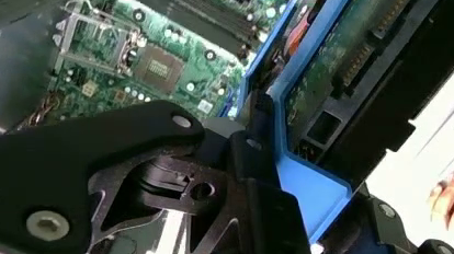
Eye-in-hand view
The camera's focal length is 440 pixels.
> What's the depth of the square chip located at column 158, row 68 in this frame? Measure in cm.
43.0 cm
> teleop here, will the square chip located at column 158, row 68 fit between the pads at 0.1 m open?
yes
